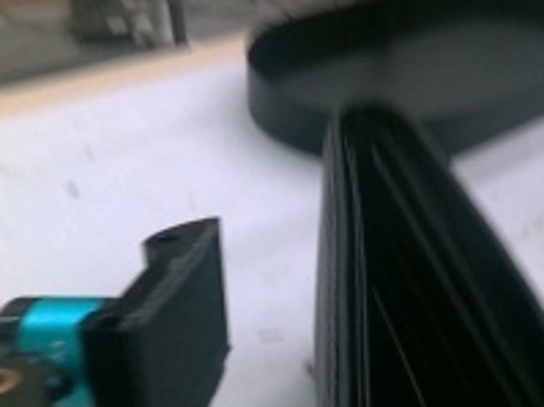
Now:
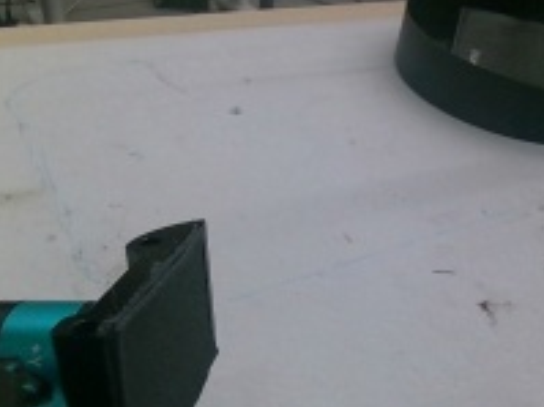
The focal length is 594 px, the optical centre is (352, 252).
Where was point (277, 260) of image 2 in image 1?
hidden
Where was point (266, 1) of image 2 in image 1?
[178, 34]
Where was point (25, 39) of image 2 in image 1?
out of view
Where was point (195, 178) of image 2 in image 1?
[17, 276]
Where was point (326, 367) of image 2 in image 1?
out of view
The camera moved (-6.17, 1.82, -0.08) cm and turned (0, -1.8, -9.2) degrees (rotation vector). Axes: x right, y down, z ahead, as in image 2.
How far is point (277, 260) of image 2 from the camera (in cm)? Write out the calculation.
In image 1: hidden, so can't triangulate
Estimated depth: about 20.8 cm
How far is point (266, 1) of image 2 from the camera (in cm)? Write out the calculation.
In image 1: (178, 34)
Lens distortion: small
Without the rotation = (178, 34) rotated by (0, 1.8, 9.2) degrees = (235, 12)
Disparity in x = 235 - 266 = -31 px
Pixels from centre = 235 - 352 = -117 px
Depth = (focal length * move right - pixels from centre * move ahead) / disparity = (594 * (-6.17) - (-117) * (-0.08)) / (-31) = (-3664.98 - 9.36) / (-31) = -3674.34 / (-31) = 118.5 cm
